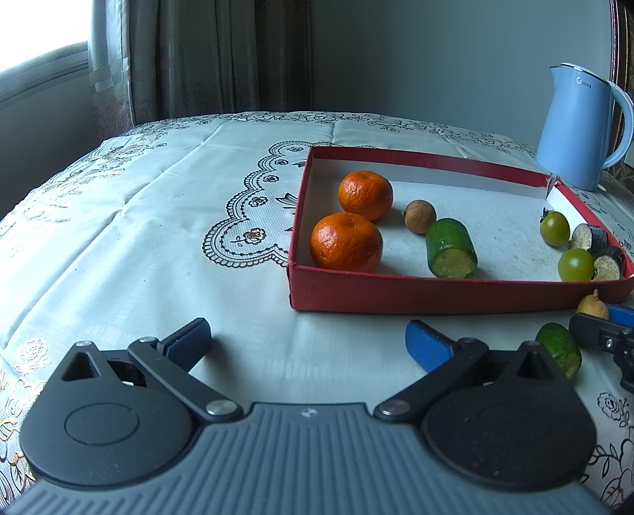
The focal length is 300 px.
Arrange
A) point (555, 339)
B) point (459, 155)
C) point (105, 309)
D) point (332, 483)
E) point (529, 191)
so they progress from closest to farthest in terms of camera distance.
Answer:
point (332, 483) < point (555, 339) < point (105, 309) < point (529, 191) < point (459, 155)

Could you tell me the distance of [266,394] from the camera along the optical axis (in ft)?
0.410

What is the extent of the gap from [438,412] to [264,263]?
0.528 ft

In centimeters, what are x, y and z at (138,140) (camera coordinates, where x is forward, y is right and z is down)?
(46.7, -32.5, -21.2)

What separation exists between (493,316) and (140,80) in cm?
83.4

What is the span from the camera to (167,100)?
2.127ft

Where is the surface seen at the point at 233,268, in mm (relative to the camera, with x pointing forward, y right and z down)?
(196, -51, 11)

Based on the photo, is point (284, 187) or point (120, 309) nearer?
point (120, 309)

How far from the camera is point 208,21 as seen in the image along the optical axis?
63.6 centimetres

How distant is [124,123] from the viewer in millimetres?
607

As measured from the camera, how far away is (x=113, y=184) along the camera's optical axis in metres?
0.317

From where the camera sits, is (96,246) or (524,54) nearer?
(96,246)

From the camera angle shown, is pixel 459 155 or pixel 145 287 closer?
pixel 145 287

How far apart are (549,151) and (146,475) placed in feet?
2.135

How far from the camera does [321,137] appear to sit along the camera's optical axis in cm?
42.9

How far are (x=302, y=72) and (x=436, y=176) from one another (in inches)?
44.01

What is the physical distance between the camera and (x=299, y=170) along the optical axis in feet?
1.080

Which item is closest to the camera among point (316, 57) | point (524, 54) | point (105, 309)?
point (105, 309)

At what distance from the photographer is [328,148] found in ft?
0.945

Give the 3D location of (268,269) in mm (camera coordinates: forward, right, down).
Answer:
(196, -27, 12)

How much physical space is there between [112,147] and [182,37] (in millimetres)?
387

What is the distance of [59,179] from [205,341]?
464 mm

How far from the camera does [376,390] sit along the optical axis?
0.416 feet
